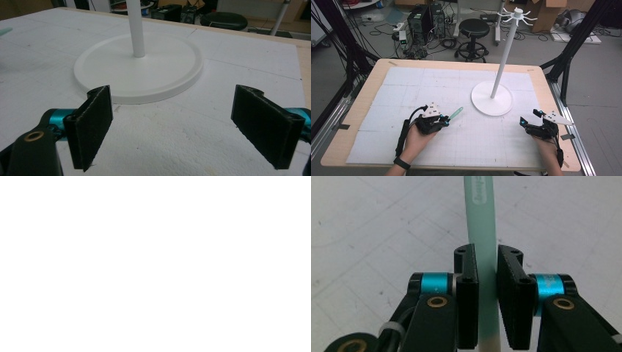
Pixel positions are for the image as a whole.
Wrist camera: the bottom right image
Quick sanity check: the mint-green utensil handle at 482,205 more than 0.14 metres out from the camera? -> no
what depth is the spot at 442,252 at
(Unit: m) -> It's 0.175 metres away.
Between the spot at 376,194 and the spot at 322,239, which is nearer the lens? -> It's the spot at 322,239.
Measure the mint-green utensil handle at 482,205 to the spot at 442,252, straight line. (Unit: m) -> Roughly 0.073 metres.
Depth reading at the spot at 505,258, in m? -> 0.092 metres or so.
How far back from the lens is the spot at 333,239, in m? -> Looks like 0.177 metres.
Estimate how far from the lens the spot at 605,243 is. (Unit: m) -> That's 0.186 metres.
